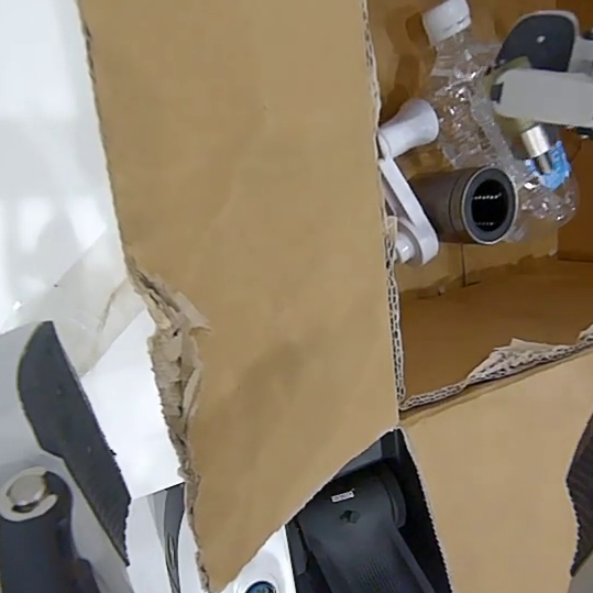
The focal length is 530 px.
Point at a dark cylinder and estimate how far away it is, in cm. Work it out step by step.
Position in the image: (470, 204)
Endpoints: (425, 214), (518, 200)
Apparent span = √((518 − 425)² + (214 − 200)²) = 94 px
Real span ≈ 5.7 cm
Depth = focal length × real span / apparent span = 530 × 5.7 / 94 = 32.1 cm
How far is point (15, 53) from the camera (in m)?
0.270
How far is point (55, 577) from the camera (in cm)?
7.2
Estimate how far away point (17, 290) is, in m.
0.295
